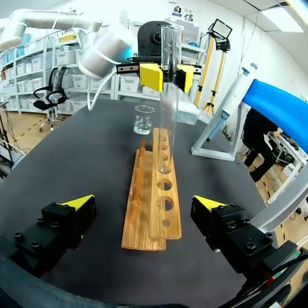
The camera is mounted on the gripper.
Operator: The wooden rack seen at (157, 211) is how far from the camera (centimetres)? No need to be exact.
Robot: ~15 centimetres
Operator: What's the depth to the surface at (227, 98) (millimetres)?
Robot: ~255 millimetres
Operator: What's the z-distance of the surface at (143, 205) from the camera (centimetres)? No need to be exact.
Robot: ~22 centimetres
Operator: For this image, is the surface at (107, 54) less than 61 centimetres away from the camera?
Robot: yes
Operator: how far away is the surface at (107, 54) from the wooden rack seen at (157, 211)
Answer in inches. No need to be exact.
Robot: ~14 inches
